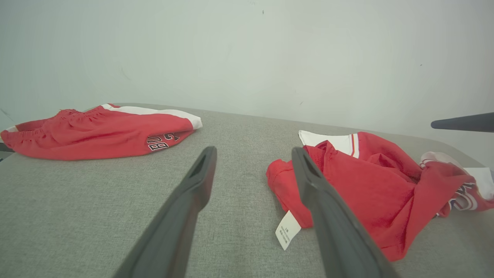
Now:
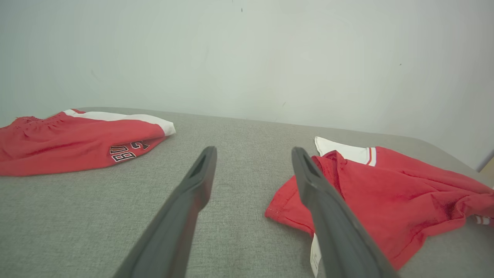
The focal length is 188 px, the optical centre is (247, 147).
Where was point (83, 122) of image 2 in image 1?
[119, 115]
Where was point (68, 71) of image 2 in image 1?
[100, 70]
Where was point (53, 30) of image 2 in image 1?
[88, 31]
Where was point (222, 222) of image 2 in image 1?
[247, 207]
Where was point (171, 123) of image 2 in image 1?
[199, 118]
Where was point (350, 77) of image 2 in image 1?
[370, 76]
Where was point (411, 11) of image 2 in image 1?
[434, 11]
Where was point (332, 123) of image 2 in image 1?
[350, 123]
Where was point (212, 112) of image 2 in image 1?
[231, 110]
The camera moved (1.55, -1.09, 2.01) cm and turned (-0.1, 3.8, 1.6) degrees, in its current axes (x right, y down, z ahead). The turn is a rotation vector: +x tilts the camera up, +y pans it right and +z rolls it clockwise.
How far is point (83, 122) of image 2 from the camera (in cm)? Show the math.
Match in image 1: (119, 115)
Lens distortion: too large to triangulate
Estimated depth ≈ 31.8 cm
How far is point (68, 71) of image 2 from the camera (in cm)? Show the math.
Match in image 1: (100, 70)
Lens distortion: too large to triangulate
Estimated depth ≈ 52.6 cm
